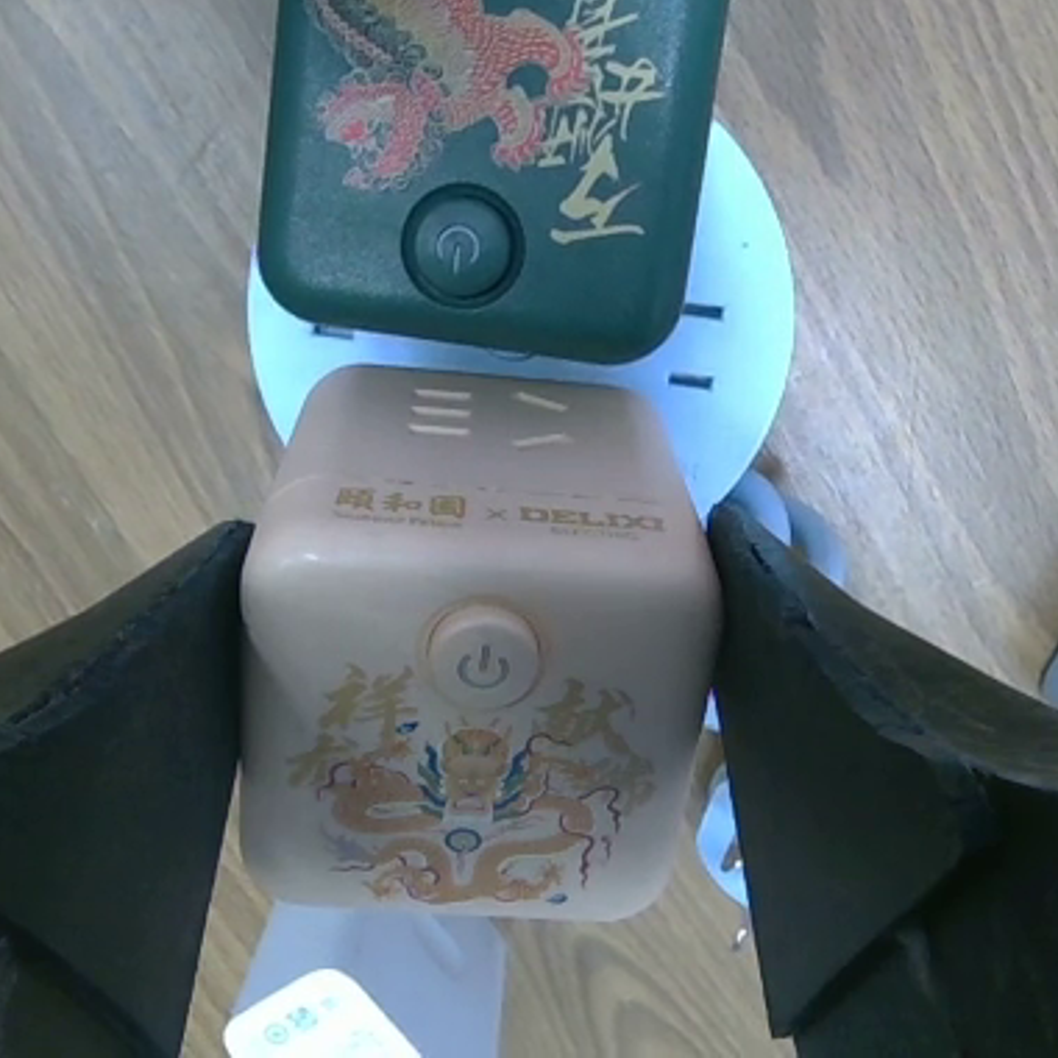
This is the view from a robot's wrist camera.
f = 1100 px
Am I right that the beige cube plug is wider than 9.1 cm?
no

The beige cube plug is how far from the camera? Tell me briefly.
12.3 cm.

